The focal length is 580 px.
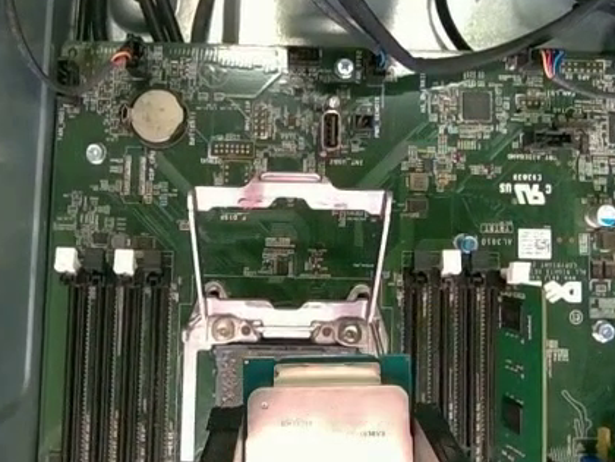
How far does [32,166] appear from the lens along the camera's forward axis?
8.16 inches

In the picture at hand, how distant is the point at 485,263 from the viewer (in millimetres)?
208

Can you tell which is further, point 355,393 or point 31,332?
point 31,332

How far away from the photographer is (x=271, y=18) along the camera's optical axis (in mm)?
236

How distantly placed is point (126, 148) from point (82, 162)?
17mm

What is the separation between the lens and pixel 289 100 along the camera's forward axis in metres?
0.222

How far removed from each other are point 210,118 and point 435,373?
12.7 centimetres

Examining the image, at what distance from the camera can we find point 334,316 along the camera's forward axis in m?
0.216

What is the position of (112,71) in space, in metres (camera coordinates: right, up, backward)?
(-0.076, 0.062, -0.220)

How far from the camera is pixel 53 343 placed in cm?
21.4

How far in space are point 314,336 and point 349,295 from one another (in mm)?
20

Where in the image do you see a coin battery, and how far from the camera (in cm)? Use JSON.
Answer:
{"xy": [157, 115], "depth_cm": 21.4}

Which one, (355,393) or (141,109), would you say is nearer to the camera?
(355,393)

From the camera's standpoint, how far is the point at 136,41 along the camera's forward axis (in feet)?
0.671

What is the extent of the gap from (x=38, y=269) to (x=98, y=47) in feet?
0.286

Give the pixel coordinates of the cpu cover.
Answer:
(292,191)

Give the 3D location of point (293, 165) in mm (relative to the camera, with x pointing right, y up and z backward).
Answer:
(-5, 25, -222)

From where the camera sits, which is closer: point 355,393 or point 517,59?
point 355,393

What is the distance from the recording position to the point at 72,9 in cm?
22.9
